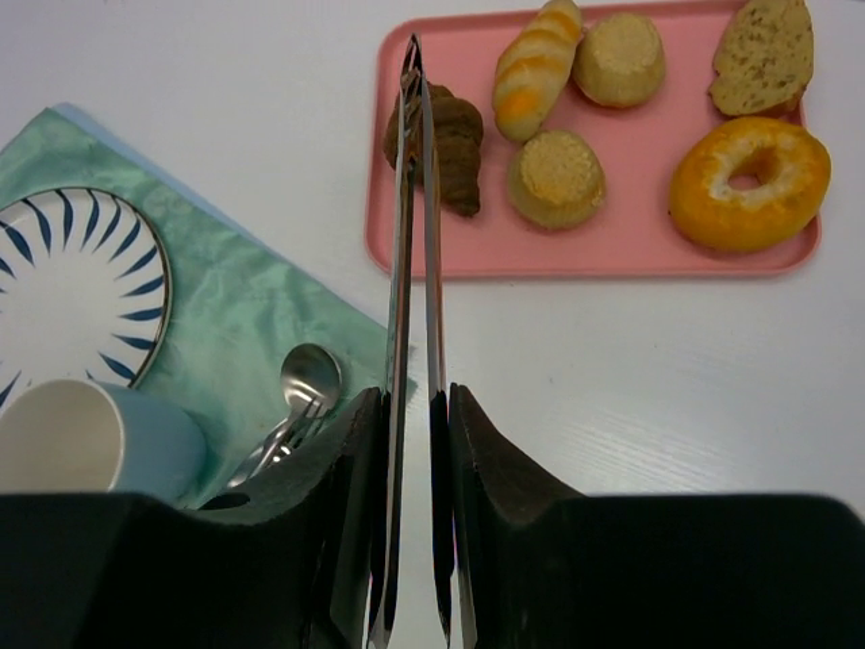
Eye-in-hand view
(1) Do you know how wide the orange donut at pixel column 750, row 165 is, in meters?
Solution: 0.098
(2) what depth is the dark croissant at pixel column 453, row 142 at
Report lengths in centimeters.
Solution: 35.6
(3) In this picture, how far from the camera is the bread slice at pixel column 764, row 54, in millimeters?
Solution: 359
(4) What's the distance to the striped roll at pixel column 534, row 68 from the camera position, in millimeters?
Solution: 342
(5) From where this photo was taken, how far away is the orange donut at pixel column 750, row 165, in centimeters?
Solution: 35.1
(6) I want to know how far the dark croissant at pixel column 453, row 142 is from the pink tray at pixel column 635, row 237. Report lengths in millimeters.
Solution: 140
